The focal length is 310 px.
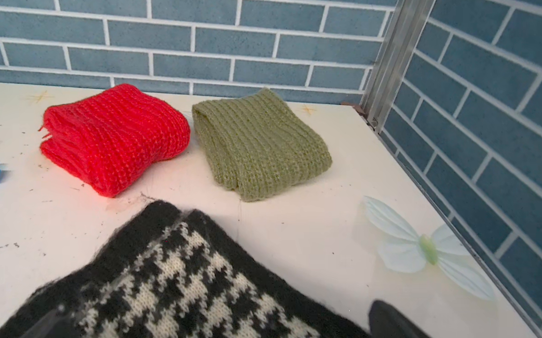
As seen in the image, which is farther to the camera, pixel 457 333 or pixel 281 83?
pixel 281 83

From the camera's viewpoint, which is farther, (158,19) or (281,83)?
(281,83)

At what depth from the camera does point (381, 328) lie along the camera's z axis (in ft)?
0.318

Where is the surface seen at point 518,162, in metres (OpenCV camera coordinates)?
(0.230, -0.009, 0.348)

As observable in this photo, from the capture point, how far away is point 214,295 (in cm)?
17.5

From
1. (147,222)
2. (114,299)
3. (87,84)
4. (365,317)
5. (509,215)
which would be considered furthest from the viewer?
(87,84)

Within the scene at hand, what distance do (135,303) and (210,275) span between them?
45mm

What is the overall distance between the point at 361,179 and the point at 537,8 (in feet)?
0.699

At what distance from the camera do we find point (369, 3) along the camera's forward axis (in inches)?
17.72

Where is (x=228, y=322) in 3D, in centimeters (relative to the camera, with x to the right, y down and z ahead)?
(-2.4, 7.4, 16.5)

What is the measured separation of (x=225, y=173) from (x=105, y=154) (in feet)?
0.350

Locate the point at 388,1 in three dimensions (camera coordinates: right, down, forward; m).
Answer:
(0.160, -0.221, 0.456)

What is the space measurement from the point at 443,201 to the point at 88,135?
41.7 centimetres

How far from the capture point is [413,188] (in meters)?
0.373

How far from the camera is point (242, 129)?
299 millimetres

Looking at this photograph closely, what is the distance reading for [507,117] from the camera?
35.7 centimetres

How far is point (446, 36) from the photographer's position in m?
0.424

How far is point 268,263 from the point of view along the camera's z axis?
0.254m

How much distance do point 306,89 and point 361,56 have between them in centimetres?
9.2

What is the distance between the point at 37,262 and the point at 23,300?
27mm

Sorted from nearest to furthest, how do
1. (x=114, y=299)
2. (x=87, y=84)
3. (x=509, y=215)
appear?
(x=114, y=299), (x=509, y=215), (x=87, y=84)

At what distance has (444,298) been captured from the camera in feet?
0.897

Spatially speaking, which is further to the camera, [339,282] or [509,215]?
[509,215]
